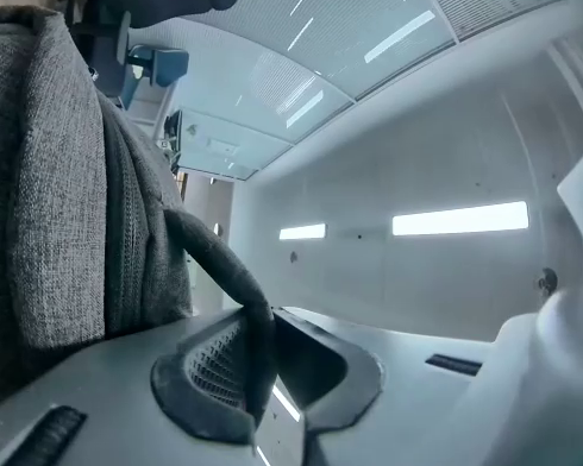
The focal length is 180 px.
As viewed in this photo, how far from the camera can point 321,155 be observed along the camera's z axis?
9.005ft

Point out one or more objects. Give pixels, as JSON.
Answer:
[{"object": "grey fabric", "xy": [1, 178]}, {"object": "dark strap", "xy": [239, 297]}]

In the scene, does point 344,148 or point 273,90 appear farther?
point 344,148

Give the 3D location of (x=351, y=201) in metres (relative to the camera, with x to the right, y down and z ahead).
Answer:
(1.033, -0.527, 3.018)

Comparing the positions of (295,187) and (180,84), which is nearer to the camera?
(180,84)

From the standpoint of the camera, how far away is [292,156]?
9.263 ft

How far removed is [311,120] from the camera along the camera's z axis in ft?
6.333

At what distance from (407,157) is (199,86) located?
272.9 cm

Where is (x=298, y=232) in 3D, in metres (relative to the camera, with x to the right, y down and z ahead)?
(0.113, -0.009, 3.066)

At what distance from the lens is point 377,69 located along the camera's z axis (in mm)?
1152

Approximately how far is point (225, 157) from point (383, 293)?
11.287 feet

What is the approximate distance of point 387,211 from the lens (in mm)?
2577

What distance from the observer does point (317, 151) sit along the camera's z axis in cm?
264.2

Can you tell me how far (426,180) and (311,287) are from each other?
2.799 m

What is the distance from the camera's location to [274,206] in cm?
427.3

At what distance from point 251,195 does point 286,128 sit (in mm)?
2451

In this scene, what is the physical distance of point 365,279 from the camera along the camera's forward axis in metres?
2.874

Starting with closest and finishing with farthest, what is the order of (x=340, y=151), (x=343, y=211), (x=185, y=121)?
(x=185, y=121)
(x=340, y=151)
(x=343, y=211)
